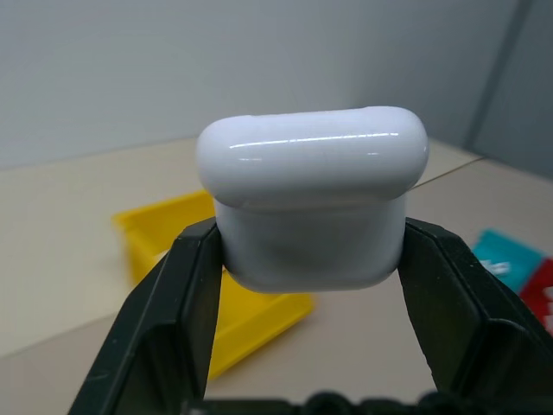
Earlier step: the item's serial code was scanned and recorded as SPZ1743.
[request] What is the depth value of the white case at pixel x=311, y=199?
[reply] 74 millimeters
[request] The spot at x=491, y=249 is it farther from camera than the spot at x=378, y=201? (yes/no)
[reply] yes
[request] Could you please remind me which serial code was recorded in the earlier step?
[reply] The recorded serial code was SPZ1743.
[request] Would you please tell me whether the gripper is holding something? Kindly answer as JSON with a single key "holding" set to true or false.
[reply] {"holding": true}
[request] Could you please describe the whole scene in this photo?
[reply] A black two-fingered gripper is holding a glossy white case with rounded edges above a light-coloured surface. Behind it, out of focus, are a yellow tray and a teal and red item at the right, with a plain grey wall-like surface at the back.
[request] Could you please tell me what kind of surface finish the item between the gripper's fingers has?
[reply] Smooth and glossy
